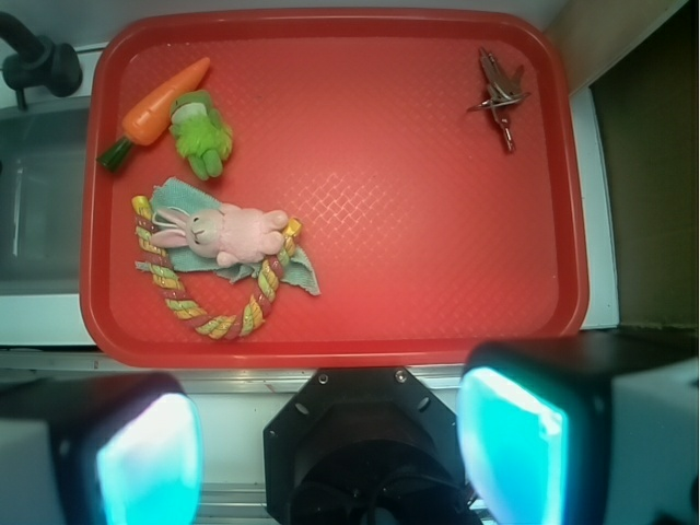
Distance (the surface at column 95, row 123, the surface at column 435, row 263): 30.5 centimeters
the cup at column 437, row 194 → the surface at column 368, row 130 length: not found
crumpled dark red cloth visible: false
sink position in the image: column 38, row 209
